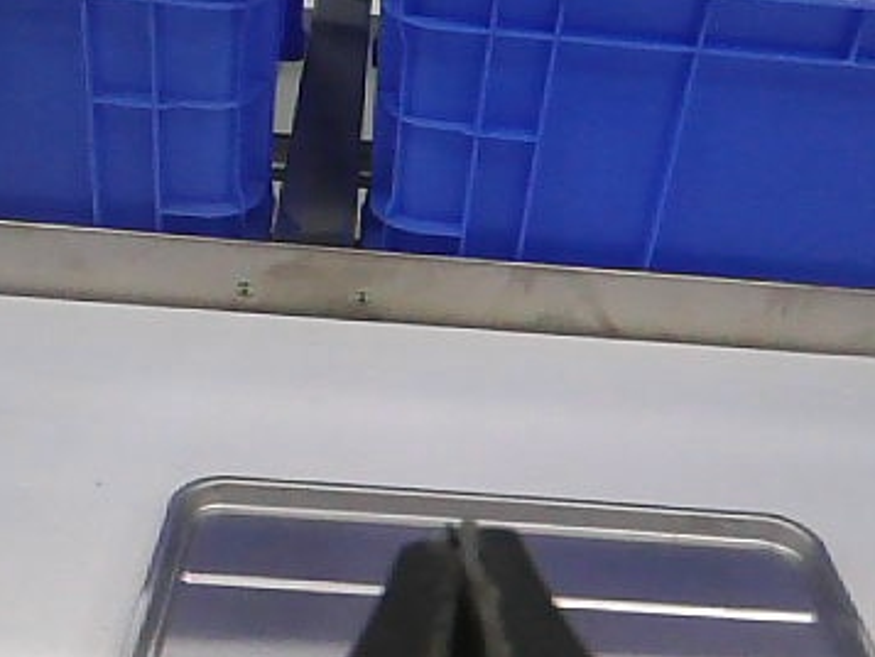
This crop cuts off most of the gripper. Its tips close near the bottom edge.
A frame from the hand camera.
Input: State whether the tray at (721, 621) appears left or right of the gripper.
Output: Right
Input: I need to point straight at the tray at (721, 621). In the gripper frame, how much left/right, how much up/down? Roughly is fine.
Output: 9 cm to the right, 18 cm down
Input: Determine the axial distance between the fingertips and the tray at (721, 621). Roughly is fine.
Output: Approx. 25 cm
